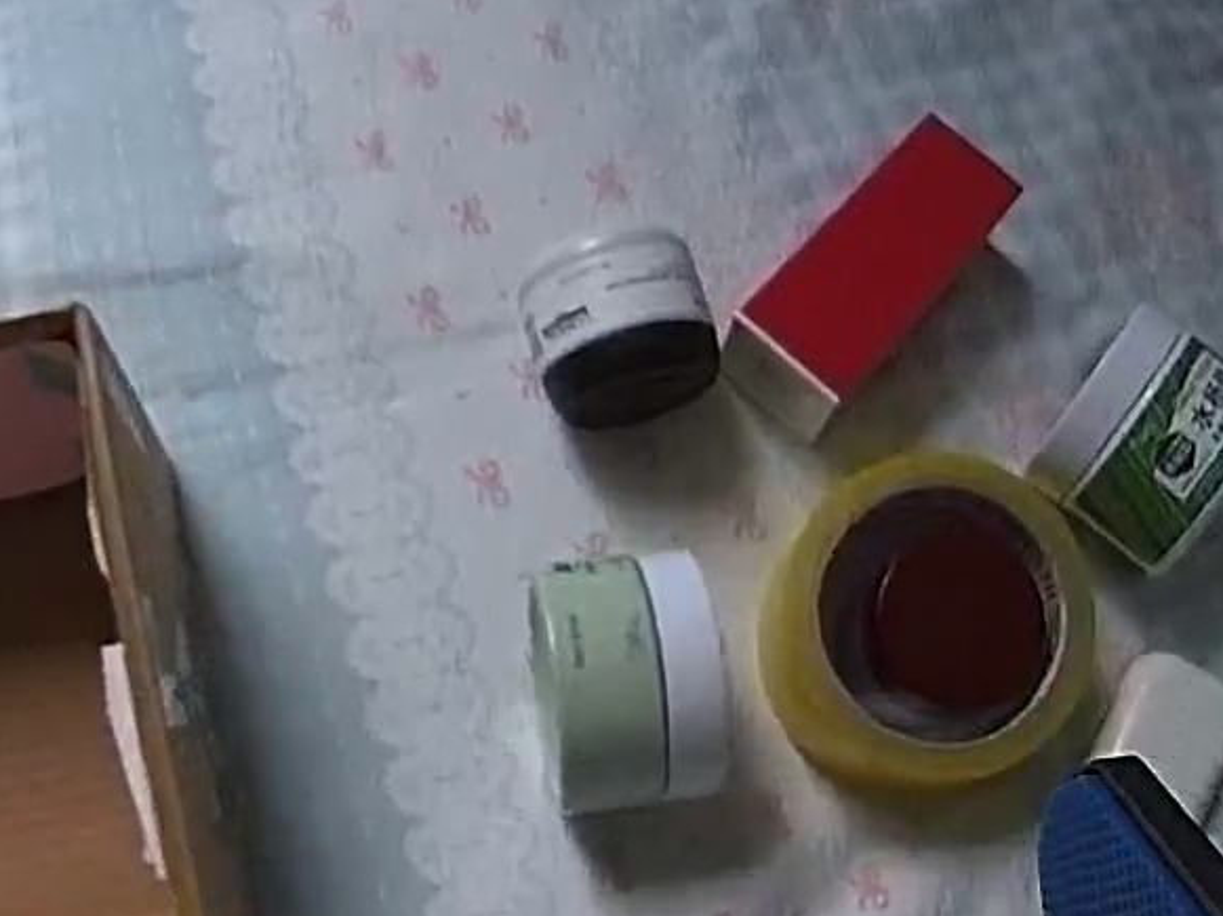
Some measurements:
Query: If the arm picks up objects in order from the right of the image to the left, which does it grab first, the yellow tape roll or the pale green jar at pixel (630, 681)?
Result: the yellow tape roll
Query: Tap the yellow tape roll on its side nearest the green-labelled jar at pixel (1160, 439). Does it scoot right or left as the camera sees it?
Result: left
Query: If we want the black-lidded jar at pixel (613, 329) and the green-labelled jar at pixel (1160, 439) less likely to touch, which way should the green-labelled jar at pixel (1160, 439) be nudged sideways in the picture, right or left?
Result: right
